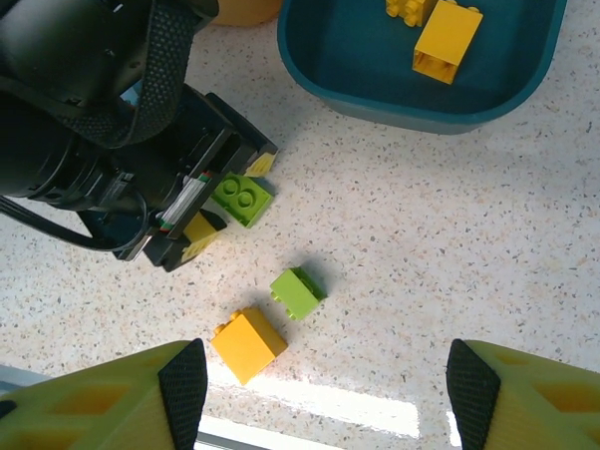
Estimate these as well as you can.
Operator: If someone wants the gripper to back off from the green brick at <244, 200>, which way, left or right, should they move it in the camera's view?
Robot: right
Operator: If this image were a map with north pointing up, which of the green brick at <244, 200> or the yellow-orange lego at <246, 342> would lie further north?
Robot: the green brick
